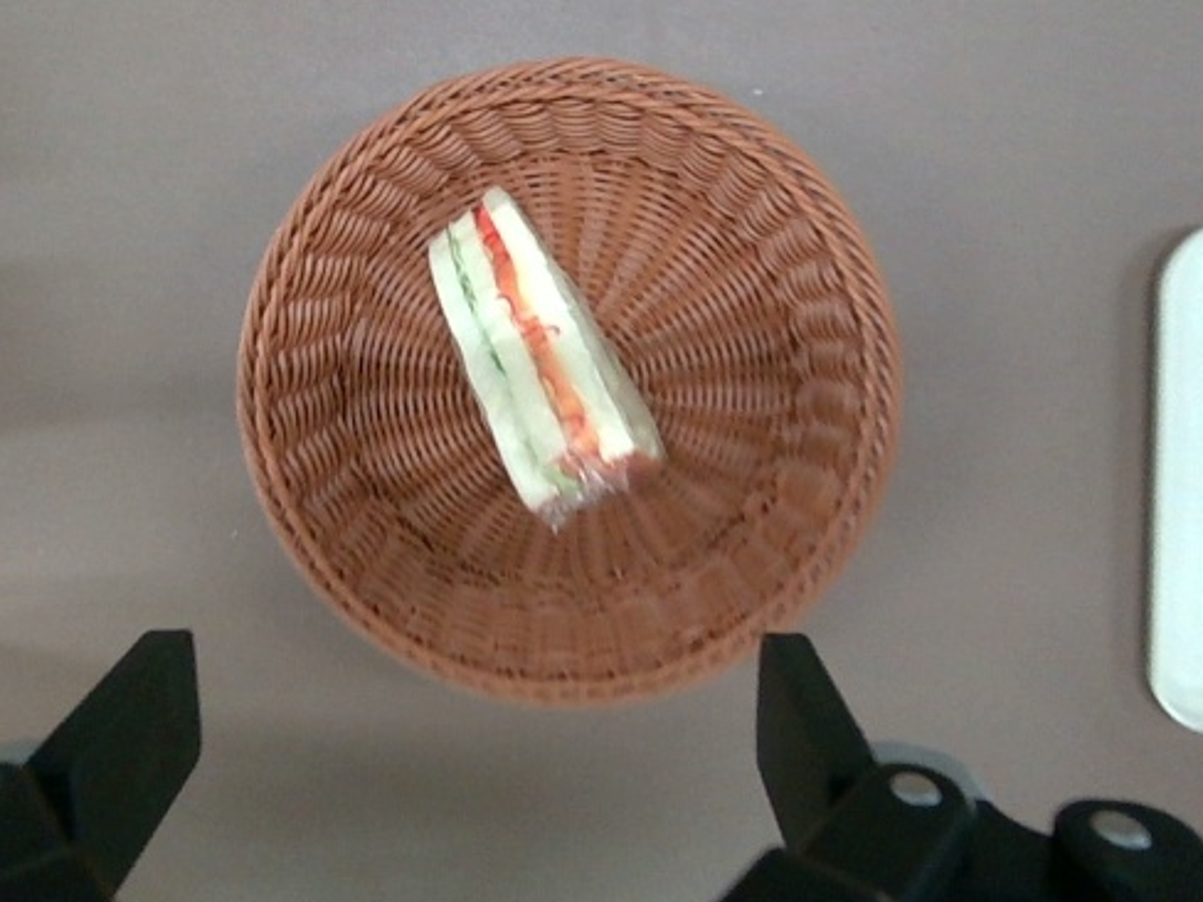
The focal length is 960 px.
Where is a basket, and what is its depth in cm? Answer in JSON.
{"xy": [711, 247], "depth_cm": 45.2}
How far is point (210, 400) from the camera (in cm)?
48.3
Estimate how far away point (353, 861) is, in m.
0.523
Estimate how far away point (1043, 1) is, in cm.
44.5
